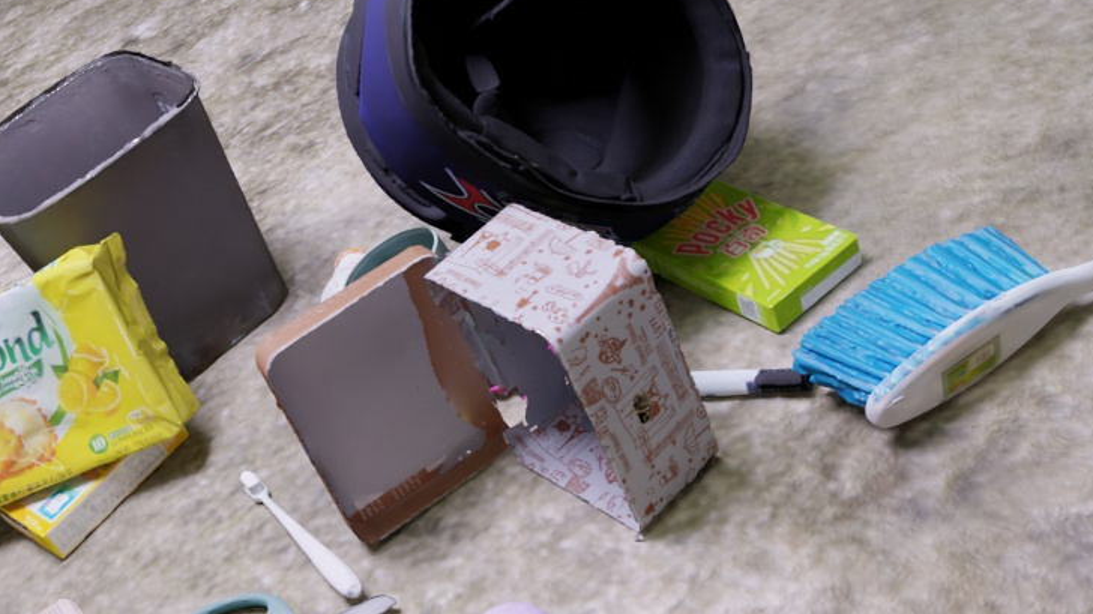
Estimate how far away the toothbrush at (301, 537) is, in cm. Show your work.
Opposite edges: (239, 476), (361, 598)
Real span across the view ≈ 11.8 cm
Apparent span = √((361 - 239)² + (598 - 476)²) = 173 px
Focal length ≈ 1380 px
Depth = focal length · real span / apparent span = 1380 · 11.8 / 173 = 94.1 cm
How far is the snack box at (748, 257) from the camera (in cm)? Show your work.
Opposite edges: (635, 243), (862, 261)
Real span across the view ≈ 16.2 cm
Apparent span = √((862 - 635)² + (261 - 243)²) = 228 px
Depth = focal length · real span / apparent span = 1380 · 16.2 / 228 = 98.1 cm
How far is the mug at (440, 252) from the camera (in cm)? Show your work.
Opposite edges: (351, 269), (513, 391)
Real span across the view ≈ 14.8 cm
Apparent span = √((513 - 351)² + (391 - 269)²) = 203 px
Depth = focal length · real span / apparent span = 1380 · 14.8 / 203 = 100.6 cm
